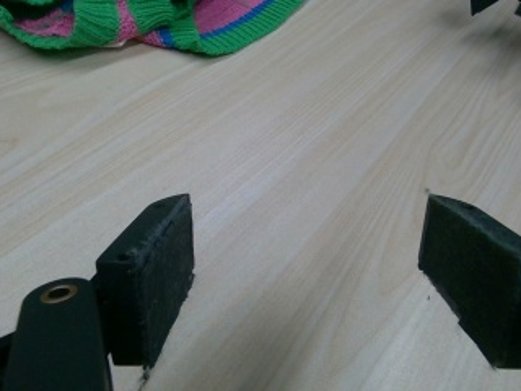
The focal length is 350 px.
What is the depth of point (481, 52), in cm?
29.0
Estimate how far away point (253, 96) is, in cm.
20.5
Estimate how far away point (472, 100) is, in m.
0.25
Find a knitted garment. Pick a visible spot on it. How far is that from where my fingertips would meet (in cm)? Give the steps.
Where the fingertips would meet: at (308, 215), depth ≈ 11.2 cm
Knitted garment: at (210, 28), depth ≈ 23.1 cm
Forward = object depth − fingertip depth = 23.1 − 11.2 = 11.9 cm
Right of the fingertips ≈ -5.3 cm
Down from the fingertips ≈ -11.6 cm
Total distance = √(forward² + right² + down²) = √(11.9² + (-5.3)² + (-11.6)²) = 17.4 cm
